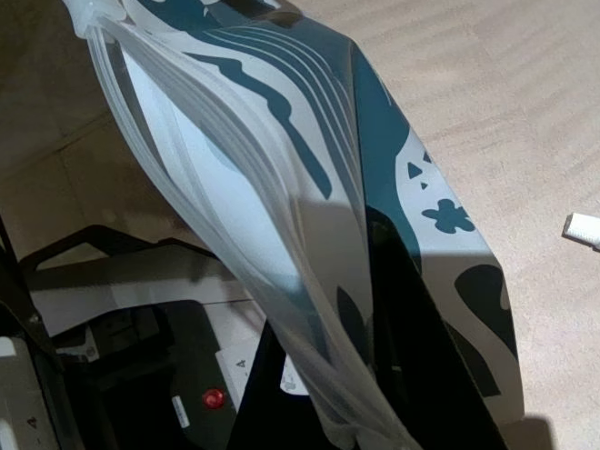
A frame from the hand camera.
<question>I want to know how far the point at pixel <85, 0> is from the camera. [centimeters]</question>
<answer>8.7 centimetres</answer>
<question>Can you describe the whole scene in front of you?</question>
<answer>A bag with a clear, flexible rim and a teal, white and dark abstract pattern fills the middle of the view. Dark parts with a round red detail and some white labels sit at the lower left, and a pale, lightly textured surface stretches out on the right. A small white object lies near the right edge.</answer>
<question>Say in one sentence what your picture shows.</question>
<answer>A patterned teal, white and dark zip bag stands over a pale surface, with black and white equipment visible at the lower left.</answer>
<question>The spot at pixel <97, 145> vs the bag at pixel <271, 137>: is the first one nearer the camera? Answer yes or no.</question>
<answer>no</answer>
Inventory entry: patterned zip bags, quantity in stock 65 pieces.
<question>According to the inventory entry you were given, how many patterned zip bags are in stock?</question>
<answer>The entry lists 65 pieces in stock.</answer>
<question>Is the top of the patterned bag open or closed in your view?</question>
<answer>The top of the bag is gaping open.</answer>
